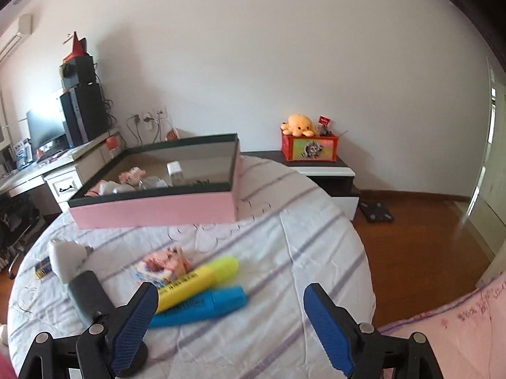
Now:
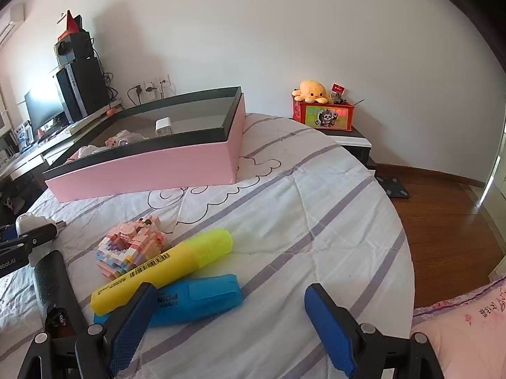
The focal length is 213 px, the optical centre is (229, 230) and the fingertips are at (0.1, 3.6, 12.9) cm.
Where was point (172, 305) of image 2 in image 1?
[200, 307]
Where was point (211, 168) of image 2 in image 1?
[217, 210]
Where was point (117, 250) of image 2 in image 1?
[153, 271]
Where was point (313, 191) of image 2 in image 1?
[294, 227]
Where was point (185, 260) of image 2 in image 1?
[208, 277]
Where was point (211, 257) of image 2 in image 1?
[225, 275]
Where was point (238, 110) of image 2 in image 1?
[236, 159]
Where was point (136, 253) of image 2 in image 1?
[171, 274]
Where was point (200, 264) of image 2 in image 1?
[218, 280]
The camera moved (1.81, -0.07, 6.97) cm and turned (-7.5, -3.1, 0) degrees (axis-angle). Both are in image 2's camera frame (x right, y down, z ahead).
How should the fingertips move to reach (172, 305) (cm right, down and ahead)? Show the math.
Match in image 1: (200, 307)
Lens distortion: small
With the camera's turn undone = (200, 307) rotated by (7.5, 3.1, 0) degrees = (213, 276)
Disparity in x = 213 - 172 = 41 px
Pixels from centre = 213 - 229 = -16 px
Depth = (focal length * move right - pixels from centre * move ahead) / disparity = (213 * 1.81 - (-16) * 6.97) / 41 = (385.53 - (-111.52)) / 41 = 497.05 / 41 = 12.1 cm
Right of the camera ≈ -3.5 cm
Down from the camera ≈ 4.6 cm
Offset = (right, down, depth) - fingertips = (-3.5, 4.6, 12.1) - (0.1, 3.6, 12.9) = (-3.6, 1.0, -0.8) cm
Is that point where the fingertips would close? maybe
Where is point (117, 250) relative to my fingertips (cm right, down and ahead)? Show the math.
Match in image 1: (153, 271)
Lens distortion: too large to triangulate
Depth ≈ 14.3 cm
Right of the camera ≈ -8.4 cm
Down from the camera ≈ 1.5 cm
Offset = (right, down, depth) - fingertips = (-8.4, 1.5, 14.3) - (0.1, 3.6, 12.9) = (-8.5, -2.1, 1.4) cm
Is that point where the fingertips would close? no
